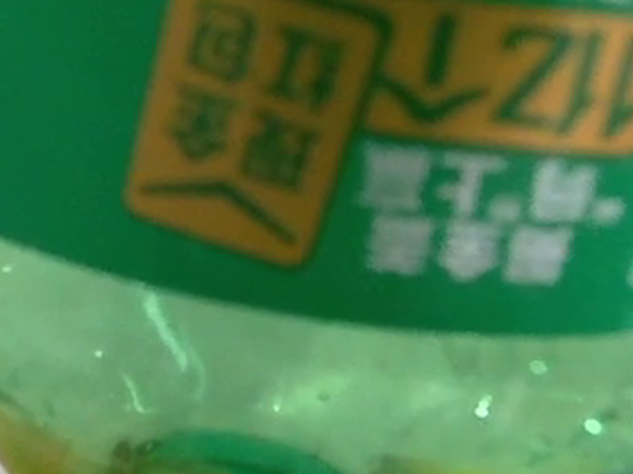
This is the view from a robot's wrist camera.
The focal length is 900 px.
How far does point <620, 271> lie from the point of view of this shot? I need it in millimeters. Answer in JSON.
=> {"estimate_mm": 53}
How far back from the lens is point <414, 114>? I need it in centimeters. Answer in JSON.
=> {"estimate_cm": 4.7}
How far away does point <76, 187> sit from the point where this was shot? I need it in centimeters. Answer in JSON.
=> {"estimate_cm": 4.9}
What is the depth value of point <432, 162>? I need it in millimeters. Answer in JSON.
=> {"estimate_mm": 48}
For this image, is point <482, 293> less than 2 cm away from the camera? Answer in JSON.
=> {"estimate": false}
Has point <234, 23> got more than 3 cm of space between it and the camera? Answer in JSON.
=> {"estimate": true}
